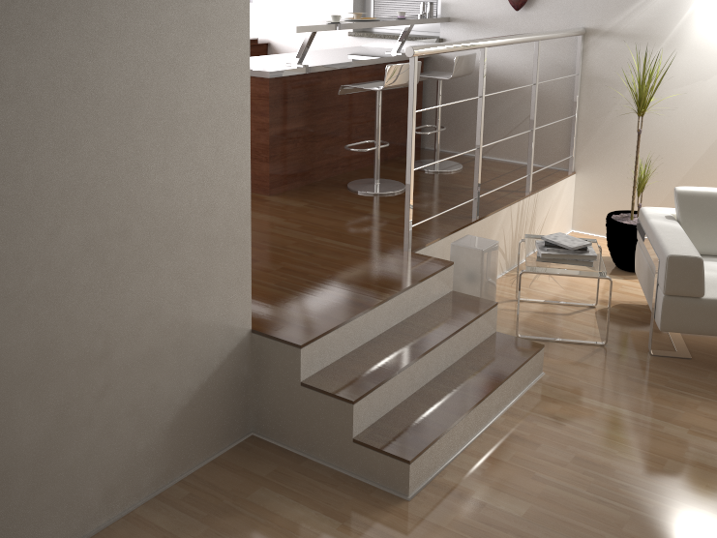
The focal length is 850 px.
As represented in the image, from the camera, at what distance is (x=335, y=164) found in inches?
230

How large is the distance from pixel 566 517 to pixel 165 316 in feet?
5.13

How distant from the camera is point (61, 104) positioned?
8.10 feet

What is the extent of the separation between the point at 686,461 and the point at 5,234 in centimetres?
264

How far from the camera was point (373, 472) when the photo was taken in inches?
128

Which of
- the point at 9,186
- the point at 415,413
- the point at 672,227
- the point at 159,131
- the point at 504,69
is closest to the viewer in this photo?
the point at 9,186

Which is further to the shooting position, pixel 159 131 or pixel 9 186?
pixel 159 131

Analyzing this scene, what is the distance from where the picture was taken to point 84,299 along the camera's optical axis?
2718 mm

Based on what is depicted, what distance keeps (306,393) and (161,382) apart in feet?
1.86

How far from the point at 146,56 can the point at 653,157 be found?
13.6 feet

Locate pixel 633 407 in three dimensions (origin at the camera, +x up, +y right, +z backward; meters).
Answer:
(-0.60, 1.21, -3.83)

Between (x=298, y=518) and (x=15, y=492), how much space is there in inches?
36.6

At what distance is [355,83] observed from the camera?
5.41 meters

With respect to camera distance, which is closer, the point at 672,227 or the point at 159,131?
the point at 159,131

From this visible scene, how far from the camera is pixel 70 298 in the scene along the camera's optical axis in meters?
2.67

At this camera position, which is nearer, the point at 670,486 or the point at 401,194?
the point at 670,486

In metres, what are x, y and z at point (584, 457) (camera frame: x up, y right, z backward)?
(-0.73, 0.89, -3.46)

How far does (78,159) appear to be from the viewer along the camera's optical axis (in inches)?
101

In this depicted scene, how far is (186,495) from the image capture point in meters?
3.19

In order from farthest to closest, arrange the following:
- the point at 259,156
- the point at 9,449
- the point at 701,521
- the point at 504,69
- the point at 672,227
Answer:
the point at 504,69
the point at 259,156
the point at 672,227
the point at 701,521
the point at 9,449

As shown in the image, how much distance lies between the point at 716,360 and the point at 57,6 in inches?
137

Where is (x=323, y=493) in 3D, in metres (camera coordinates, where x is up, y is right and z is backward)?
(-0.80, -0.12, -3.21)

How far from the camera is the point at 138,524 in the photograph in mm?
3032
